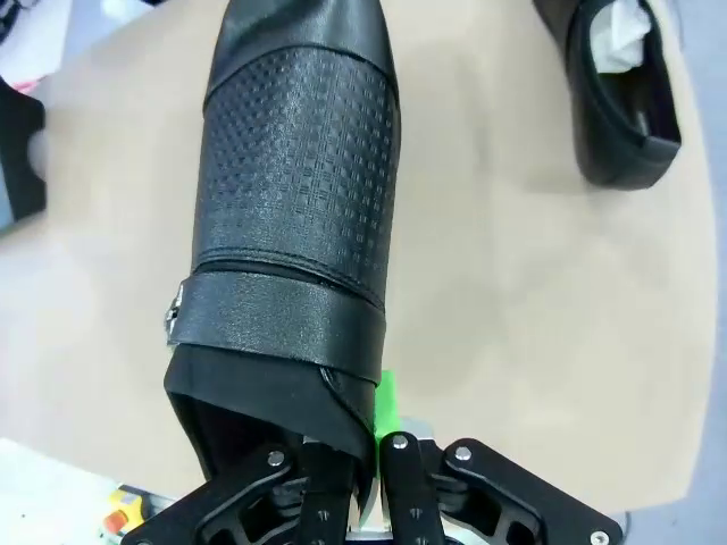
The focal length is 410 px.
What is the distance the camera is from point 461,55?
11.79 inches

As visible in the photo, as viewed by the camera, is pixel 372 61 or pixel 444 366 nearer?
pixel 372 61

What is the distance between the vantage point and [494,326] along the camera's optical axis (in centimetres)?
31.9

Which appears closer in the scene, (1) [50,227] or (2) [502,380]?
(2) [502,380]

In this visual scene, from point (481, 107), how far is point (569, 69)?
0.275ft

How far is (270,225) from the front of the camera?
4.11 inches

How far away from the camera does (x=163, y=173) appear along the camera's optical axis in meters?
0.380

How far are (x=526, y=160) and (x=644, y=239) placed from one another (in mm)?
118

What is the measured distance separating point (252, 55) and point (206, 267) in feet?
0.225

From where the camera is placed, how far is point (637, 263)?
0.929 ft

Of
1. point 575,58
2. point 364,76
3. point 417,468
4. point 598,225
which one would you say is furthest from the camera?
point 598,225

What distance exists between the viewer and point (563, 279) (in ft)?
0.987

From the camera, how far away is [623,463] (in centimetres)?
30.1

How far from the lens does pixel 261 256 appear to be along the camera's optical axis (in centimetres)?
10.3

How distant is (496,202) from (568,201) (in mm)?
59

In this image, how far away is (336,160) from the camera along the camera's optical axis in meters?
0.110

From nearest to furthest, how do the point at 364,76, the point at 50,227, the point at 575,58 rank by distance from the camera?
1. the point at 364,76
2. the point at 575,58
3. the point at 50,227

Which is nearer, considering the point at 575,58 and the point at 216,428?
the point at 216,428

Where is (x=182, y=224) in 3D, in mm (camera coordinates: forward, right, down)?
(380, -178, -56)

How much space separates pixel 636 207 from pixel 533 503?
0.292 meters

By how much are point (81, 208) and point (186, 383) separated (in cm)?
45.0

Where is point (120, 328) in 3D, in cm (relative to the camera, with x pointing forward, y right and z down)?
(41.9, -27.8, 5.5)

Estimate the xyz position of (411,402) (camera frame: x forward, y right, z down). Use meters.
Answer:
(0.343, 0.042, 0.104)
